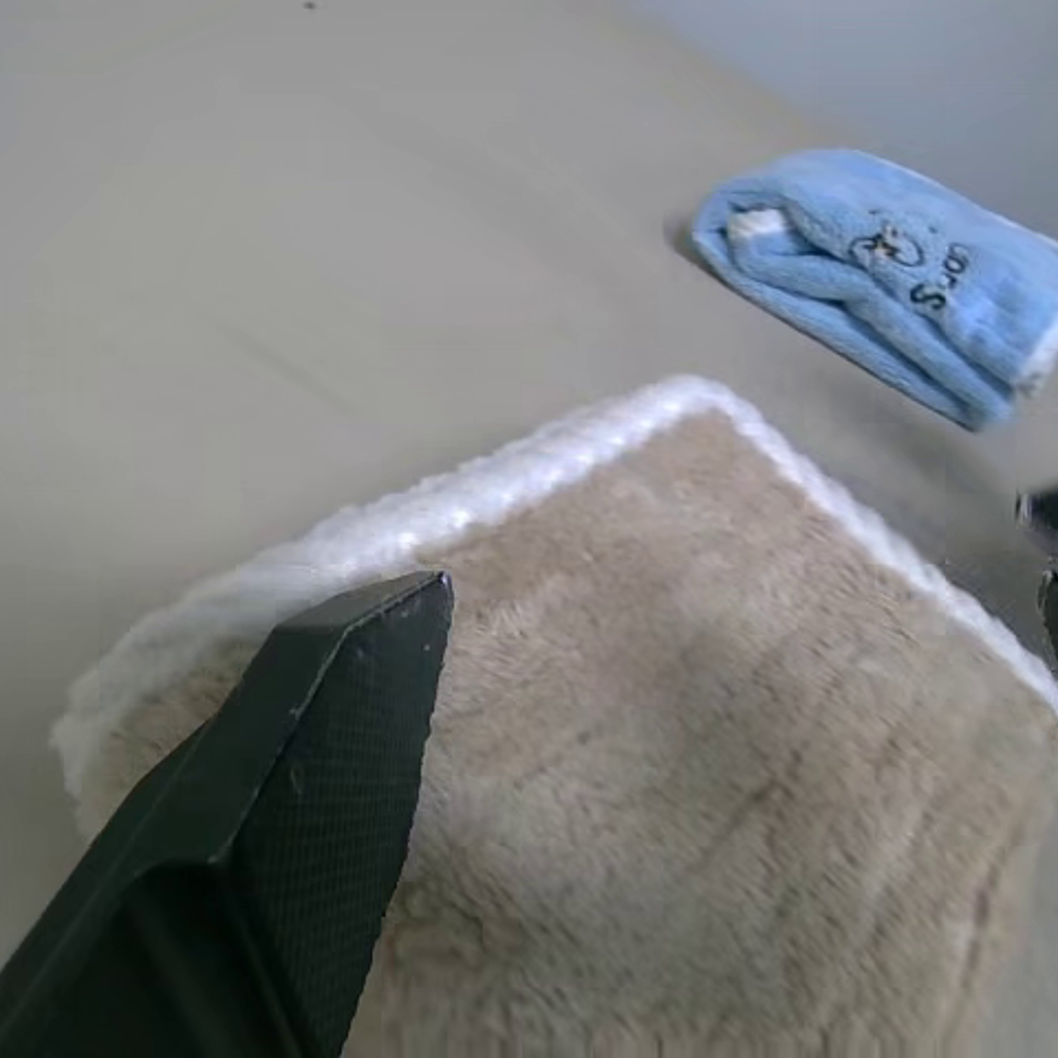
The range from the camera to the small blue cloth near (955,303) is 33.4 cm.
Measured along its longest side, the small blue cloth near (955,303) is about 14.7 cm.
